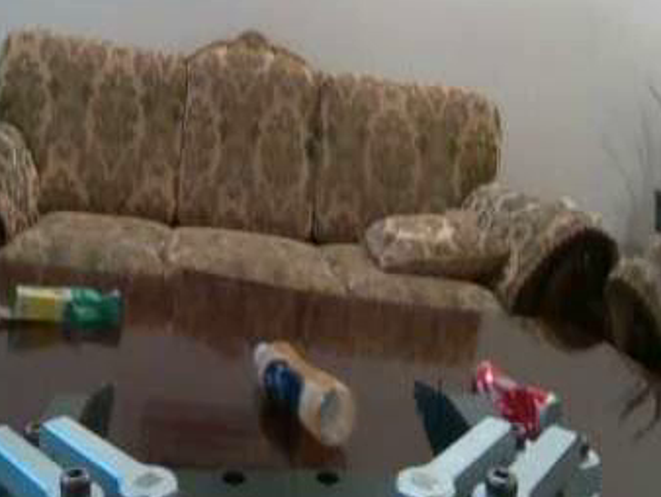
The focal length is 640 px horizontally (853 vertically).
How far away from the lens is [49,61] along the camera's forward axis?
2339 millimetres

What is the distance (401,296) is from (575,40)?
1.620 m

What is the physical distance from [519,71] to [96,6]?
1931mm

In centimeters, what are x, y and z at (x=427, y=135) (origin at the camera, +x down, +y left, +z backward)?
(-34.6, -37.9, -263.4)

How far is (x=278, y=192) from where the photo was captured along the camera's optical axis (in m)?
2.522

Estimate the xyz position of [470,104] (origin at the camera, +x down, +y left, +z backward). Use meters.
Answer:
(-0.448, -0.561, -2.691)

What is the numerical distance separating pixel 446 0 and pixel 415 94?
487 millimetres

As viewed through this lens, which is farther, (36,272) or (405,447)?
(36,272)

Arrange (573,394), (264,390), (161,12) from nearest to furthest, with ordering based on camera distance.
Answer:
(264,390)
(573,394)
(161,12)

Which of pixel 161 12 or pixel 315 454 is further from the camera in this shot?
pixel 161 12

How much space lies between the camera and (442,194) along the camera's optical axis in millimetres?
2638

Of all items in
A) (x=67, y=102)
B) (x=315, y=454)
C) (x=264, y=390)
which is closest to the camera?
(x=315, y=454)

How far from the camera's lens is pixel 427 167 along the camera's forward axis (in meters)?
2.625

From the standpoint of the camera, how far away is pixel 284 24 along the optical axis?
2800 mm

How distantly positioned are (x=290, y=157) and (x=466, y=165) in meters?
0.716

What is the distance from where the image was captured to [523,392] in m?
1.060

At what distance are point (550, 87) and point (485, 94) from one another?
497 mm

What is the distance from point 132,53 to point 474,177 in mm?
1436

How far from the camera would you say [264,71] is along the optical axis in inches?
100.27

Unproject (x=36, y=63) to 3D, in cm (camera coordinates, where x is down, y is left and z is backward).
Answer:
(-54.5, 115.9, -232.5)

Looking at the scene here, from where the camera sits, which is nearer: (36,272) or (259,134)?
(36,272)

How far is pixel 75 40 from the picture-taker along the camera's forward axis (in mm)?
2384

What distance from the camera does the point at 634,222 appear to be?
3.246 m
